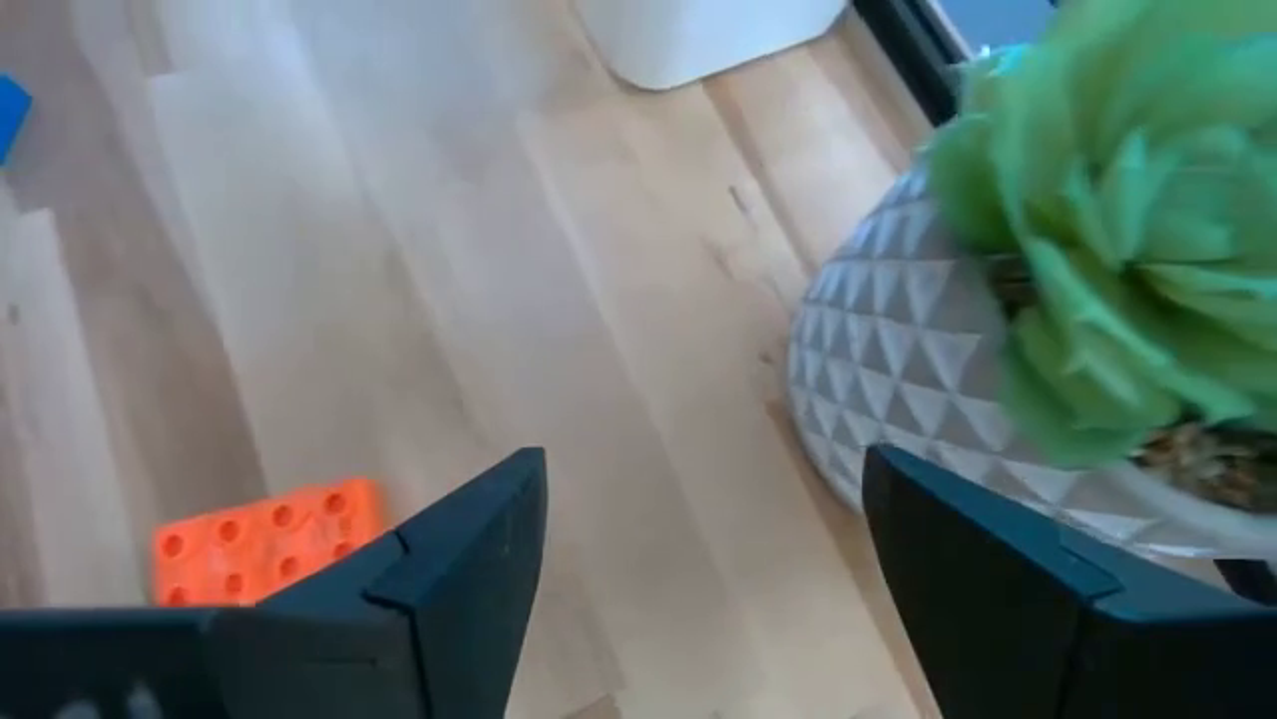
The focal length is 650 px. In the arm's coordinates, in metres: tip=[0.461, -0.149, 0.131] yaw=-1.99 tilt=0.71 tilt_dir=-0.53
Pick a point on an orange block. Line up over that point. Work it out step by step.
Orange block: pixel (232, 552)
Spot straight below the gripper: (642, 539)
Error right in the image ≈ -0.130 m
Error up in the image ≈ -0.009 m
Image right, in the arm's axes = (cos(yaw), sin(yaw)) = (cos(-1.99), sin(-1.99)) = (-0.407, -0.913)
Image up, in the arm's axes = (-sin(yaw), cos(yaw)) = (0.913, -0.407)
Move = error right × image right + error up × image up = -0.130 × (-0.407, -0.913) + (-0.009) × (0.913, -0.407) = (0.045, 0.122) m
Goal = tip + move = (0.461, -0.149) + (0.045, 0.122) = (0.506, -0.027) m
Length of the move = √(0.045² + 0.122²) = 0.130 m
Lined up before the move (within 0.02 m)? 0.130 ≥ 0.02, so no
